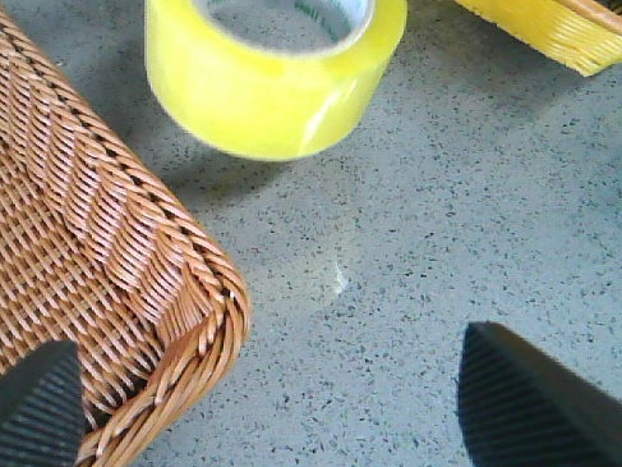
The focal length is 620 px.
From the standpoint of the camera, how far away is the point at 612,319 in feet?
1.02

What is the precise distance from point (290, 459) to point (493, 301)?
12.4 centimetres

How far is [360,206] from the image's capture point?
343 mm

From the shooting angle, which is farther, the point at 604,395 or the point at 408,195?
the point at 408,195

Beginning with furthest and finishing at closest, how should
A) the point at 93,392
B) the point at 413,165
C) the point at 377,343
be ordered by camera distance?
the point at 413,165 > the point at 377,343 > the point at 93,392

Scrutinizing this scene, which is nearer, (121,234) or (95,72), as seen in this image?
(121,234)

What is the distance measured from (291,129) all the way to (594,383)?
179mm

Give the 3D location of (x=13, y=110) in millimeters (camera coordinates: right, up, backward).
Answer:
(-158, 65, -327)

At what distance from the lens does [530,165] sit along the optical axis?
13.92 inches

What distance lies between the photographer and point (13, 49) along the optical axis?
309 mm

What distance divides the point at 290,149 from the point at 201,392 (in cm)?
11.2

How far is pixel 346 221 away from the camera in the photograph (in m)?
0.34

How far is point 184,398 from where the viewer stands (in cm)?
22.6

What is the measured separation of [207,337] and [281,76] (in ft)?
0.34

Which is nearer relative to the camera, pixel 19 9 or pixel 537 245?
pixel 537 245

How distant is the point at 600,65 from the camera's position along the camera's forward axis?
0.35 meters

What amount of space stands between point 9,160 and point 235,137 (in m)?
0.15

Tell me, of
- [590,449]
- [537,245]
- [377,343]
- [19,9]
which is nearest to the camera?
[590,449]

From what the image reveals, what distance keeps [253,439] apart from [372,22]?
7.32 inches

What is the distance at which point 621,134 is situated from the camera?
36.1 cm

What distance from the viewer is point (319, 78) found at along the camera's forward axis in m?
0.24

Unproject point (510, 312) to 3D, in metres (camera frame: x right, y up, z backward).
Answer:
(0.097, -0.038, -0.312)

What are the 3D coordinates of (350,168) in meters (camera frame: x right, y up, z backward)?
(0.023, 0.037, -0.356)
